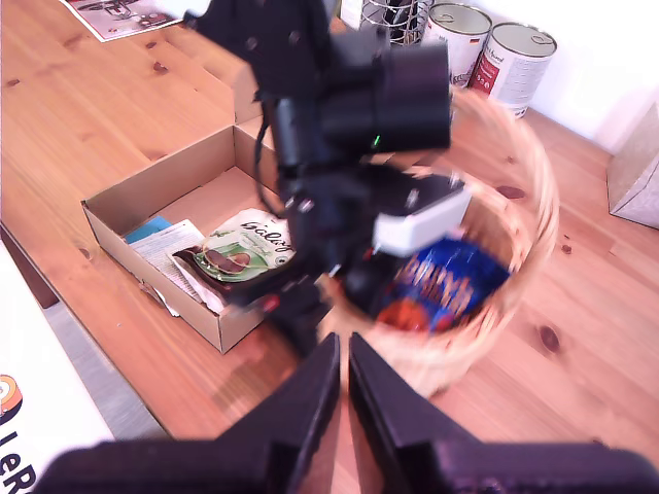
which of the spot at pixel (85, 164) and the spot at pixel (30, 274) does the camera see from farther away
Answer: I think the spot at pixel (85, 164).
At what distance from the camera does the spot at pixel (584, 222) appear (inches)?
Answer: Roughly 24.8 inches from the viewpoint.
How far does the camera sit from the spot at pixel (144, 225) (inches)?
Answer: I'd estimate 20.9 inches.
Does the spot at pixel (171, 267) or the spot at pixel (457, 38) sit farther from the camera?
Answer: It would be the spot at pixel (457, 38).
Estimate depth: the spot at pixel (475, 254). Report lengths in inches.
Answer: Approximately 15.1 inches.
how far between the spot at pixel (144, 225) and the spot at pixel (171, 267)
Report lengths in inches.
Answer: 3.0 inches
